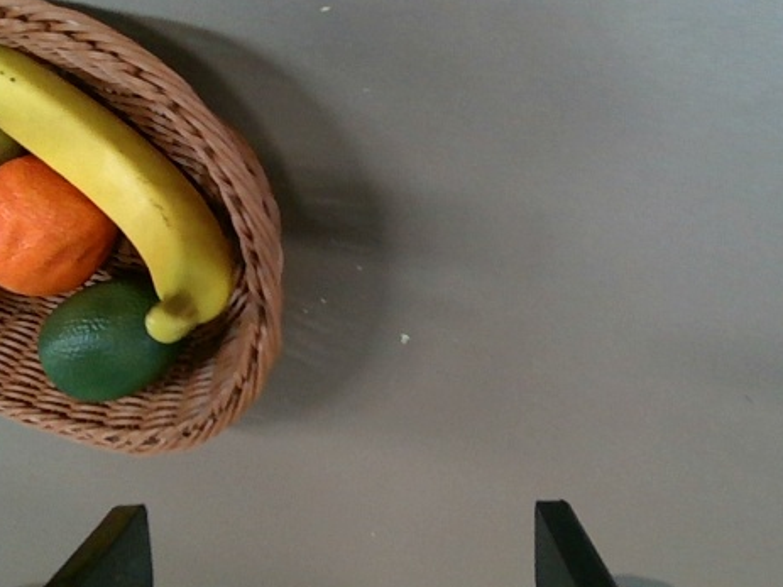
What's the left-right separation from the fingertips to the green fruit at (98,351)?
Left 13.8 centimeters.
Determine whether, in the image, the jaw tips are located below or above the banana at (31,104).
Below.
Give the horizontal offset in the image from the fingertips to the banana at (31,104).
Left 15.7 centimeters.
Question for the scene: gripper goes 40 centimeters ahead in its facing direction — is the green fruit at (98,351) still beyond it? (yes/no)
No.
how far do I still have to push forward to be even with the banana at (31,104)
16.4 centimeters.
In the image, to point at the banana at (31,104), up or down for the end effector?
Up.
